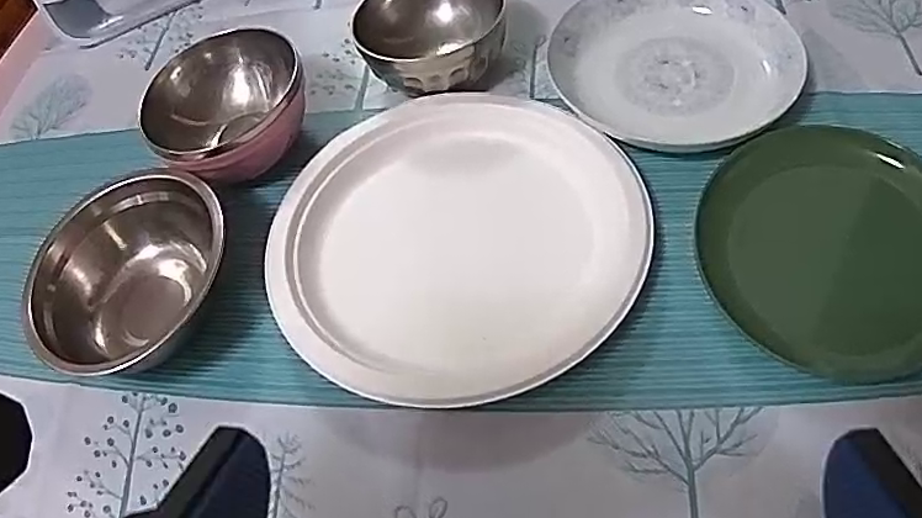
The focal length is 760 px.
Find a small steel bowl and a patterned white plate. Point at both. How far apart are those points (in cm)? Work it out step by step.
Small steel bowl: pixel (430, 30), depth ≈ 53.1 cm
Patterned white plate: pixel (677, 63), depth ≈ 52.1 cm
Gap across the image ≈ 17.9 cm
Depth gap = 53.1 - 52.1 = 1.0 cm
Distance = sqrt(gap across the image^2 + depth gap^2) = sqrt(17.9^2 + 1.0^2) = 17.9 cm
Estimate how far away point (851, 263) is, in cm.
40.8
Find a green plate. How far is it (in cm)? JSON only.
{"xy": [841, 252], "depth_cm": 41.4}
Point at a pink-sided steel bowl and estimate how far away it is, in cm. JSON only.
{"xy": [224, 107], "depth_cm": 50.0}
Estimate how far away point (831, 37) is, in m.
0.537
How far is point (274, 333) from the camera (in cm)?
42.4
